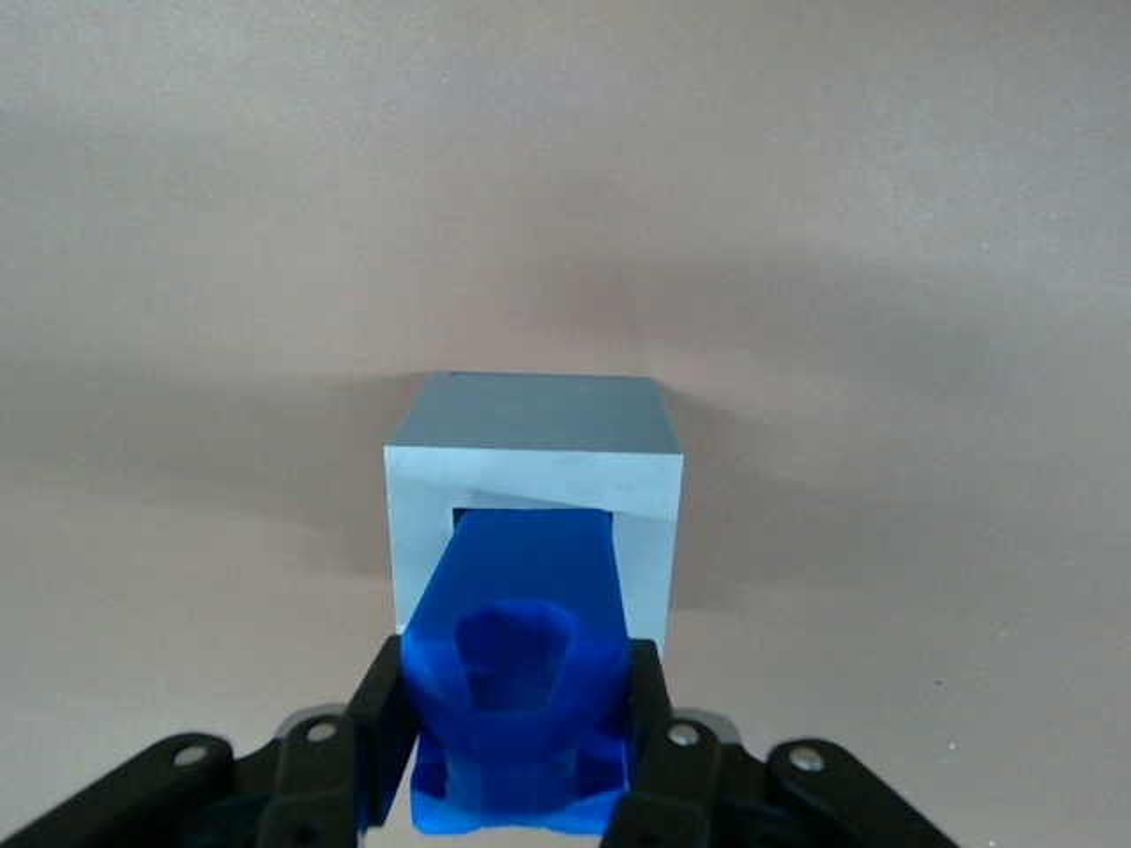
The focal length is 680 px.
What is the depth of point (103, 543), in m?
0.300
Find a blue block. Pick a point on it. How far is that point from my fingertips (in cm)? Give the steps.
Where the fingertips would meet: at (530, 659), depth ≈ 15.5 cm
Blue block: at (516, 636), depth ≈ 15.5 cm
Ahead = object depth − fingertip depth = 15.5 − 15.5 = 0.0 cm
Right of the fingertips ≈ -0.3 cm
Down from the fingertips ≈ -0.5 cm
Distance = √(ahead² + right² + down²) = √(0.0² + (-0.3)² + (-0.5)²) = 0.6 cm
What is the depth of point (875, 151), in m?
0.248
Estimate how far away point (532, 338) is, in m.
0.271
